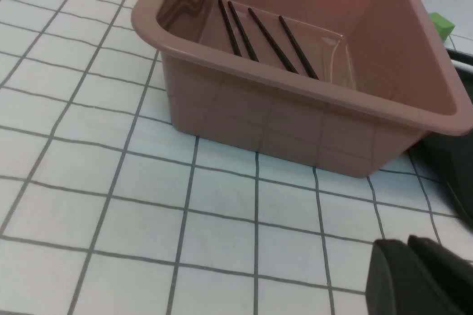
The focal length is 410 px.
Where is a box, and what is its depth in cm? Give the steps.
Pixel: (297, 117)
Edge pixels: (166, 88), (464, 88)
Size in the image = 464 - 166 = 298 px
Actual size ≈ 20.7 cm
Depth = focal length × actual size / size in the image = 410 × 20.7 / 298 = 28.5 cm
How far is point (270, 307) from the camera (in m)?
0.23
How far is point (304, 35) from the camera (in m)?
0.48
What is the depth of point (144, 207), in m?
0.26
